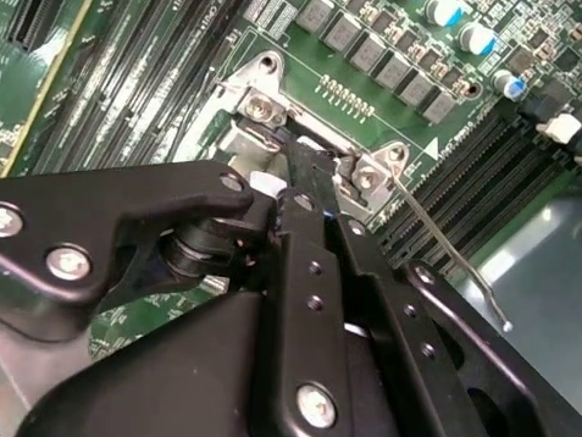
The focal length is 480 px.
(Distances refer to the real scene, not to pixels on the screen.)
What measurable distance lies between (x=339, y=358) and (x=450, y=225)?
12.9cm

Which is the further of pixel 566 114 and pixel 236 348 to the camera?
pixel 566 114

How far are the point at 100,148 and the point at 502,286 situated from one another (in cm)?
16.2

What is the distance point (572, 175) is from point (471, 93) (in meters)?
0.053

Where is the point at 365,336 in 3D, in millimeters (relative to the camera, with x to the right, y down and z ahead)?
(15, 23, 97)

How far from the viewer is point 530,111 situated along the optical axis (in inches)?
5.98

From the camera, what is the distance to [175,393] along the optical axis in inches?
2.48

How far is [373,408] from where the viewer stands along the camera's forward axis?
0.261ft

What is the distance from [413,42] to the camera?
153 mm

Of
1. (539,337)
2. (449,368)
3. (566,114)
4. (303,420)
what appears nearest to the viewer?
(303,420)

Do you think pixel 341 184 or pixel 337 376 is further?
pixel 341 184

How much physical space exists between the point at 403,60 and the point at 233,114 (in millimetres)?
57

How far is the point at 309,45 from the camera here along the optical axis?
153 millimetres

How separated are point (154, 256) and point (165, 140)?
6.9cm

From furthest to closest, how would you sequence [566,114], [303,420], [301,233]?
[566,114]
[301,233]
[303,420]

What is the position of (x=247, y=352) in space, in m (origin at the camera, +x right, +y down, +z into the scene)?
(-0.007, 0.021, 0.076)

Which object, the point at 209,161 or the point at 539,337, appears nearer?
the point at 209,161

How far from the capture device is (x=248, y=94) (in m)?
0.156

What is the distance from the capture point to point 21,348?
6.4cm

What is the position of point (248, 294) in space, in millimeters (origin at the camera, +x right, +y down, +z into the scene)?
(-8, 14, 88)

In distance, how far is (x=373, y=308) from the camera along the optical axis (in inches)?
3.89

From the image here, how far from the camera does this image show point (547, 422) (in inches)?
3.60

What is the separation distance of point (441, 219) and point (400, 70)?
0.064m
